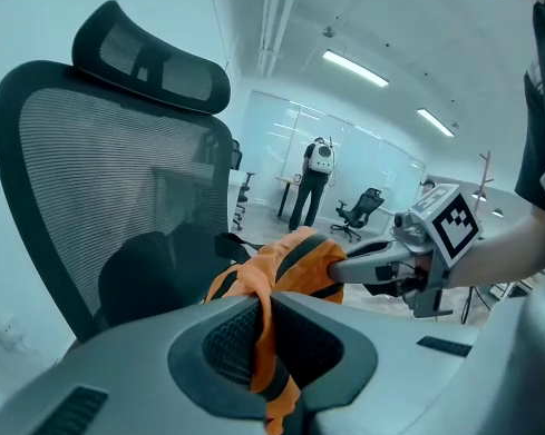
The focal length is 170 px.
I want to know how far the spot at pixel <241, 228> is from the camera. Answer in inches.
94.1 inches.

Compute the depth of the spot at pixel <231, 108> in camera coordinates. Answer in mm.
2794 millimetres.

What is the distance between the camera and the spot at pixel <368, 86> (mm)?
3040 millimetres.

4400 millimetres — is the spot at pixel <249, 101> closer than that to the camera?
Yes.

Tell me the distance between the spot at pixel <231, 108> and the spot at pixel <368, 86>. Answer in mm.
3219 millimetres.

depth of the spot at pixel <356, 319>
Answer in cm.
6.7 centimetres.

